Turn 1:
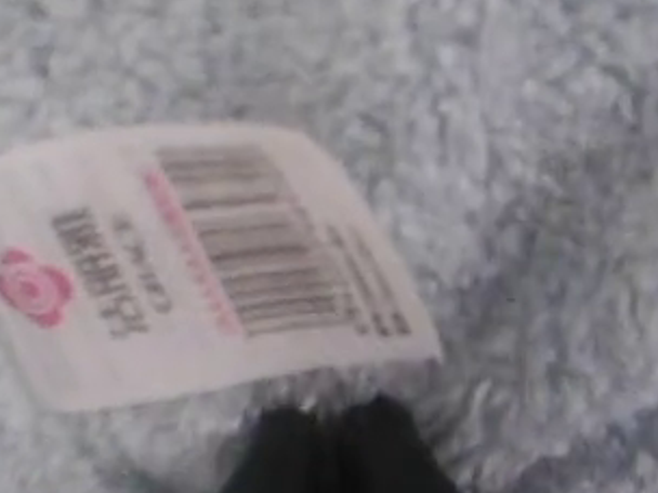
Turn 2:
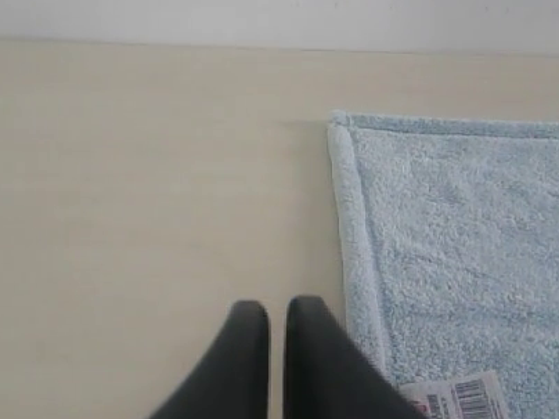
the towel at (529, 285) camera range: 40.0 centimetres
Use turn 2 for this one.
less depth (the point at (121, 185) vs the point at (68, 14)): the point at (121, 185)
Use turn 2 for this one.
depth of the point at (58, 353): 34.8 centimetres
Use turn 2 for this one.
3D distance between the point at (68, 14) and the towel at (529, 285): 49.0 centimetres
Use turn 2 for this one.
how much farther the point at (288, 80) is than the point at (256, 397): 53.3 centimetres
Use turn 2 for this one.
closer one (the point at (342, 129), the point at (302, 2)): the point at (342, 129)
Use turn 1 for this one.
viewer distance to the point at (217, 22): 11.1 centimetres
